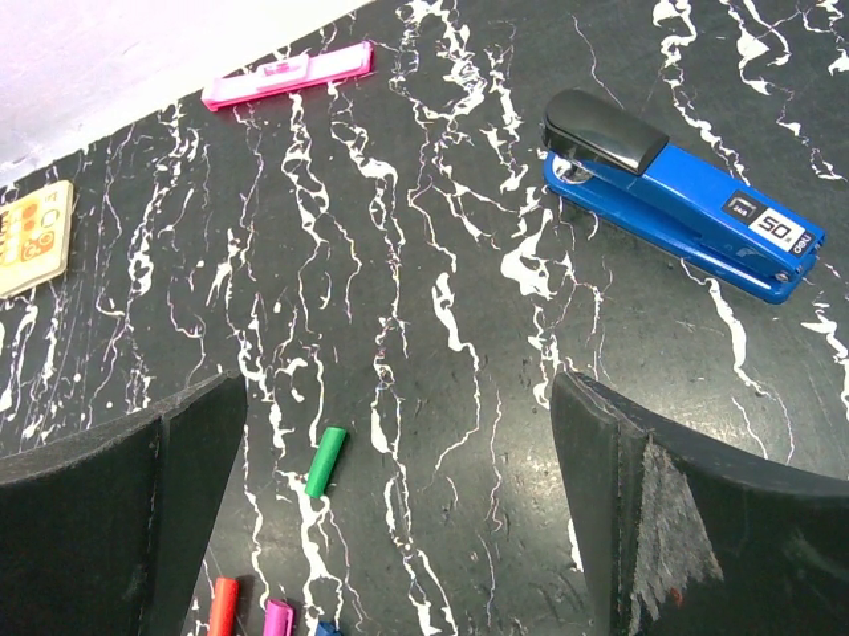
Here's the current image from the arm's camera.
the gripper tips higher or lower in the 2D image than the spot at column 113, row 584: higher
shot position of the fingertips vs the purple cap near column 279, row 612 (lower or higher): higher
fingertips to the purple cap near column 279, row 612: 20.7 cm
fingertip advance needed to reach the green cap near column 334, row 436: 6.2 cm
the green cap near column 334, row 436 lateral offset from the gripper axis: 4.4 cm left
